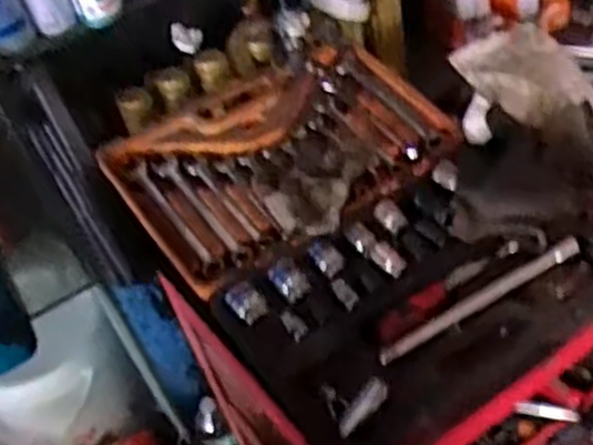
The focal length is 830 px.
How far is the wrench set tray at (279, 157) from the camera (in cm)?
109.8
